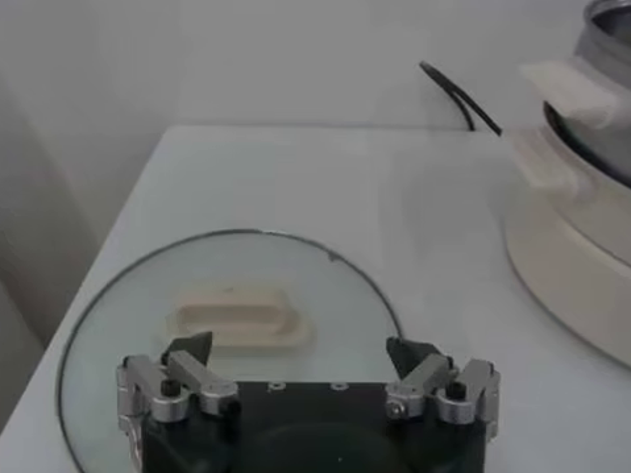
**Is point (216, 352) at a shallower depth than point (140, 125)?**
Yes

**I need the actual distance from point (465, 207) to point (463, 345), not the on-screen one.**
Roughly 7.6 inches

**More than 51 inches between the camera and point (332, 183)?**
No

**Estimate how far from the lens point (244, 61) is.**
Roughly 22.7 inches

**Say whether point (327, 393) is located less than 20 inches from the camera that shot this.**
Yes

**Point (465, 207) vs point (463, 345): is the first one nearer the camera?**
No

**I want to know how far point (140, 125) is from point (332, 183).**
Roughly 12.4 inches

